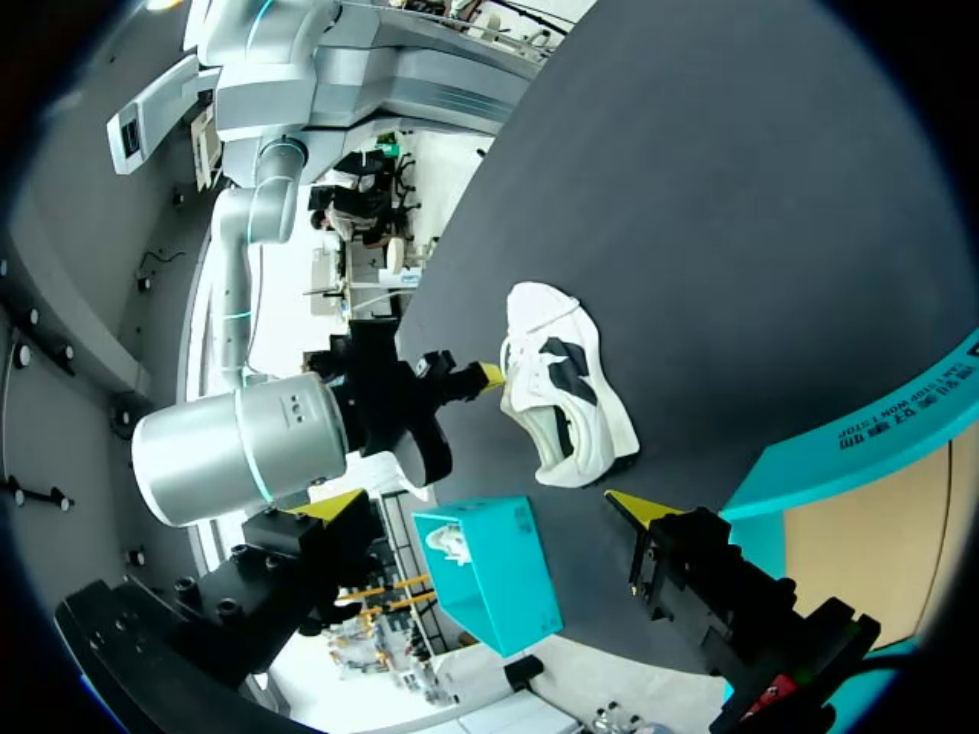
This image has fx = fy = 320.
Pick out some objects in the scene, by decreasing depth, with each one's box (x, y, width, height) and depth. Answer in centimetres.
1. black office chair: [333, 150, 83, 47], 342.0 cm
2. teal open box: [413, 497, 150, 159], 46.6 cm
3. white sneaker: [500, 283, 139, 205], 35.3 cm

